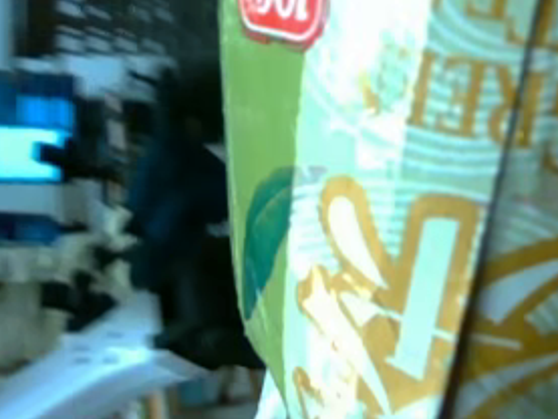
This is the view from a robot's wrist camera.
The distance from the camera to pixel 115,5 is 55 centimetres.
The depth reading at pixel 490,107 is 6 centimetres.
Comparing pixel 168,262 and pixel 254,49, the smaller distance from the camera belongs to pixel 254,49.
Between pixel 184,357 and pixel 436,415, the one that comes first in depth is pixel 436,415.
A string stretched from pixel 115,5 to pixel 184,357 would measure 29 centimetres.
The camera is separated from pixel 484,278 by 7 centimetres.
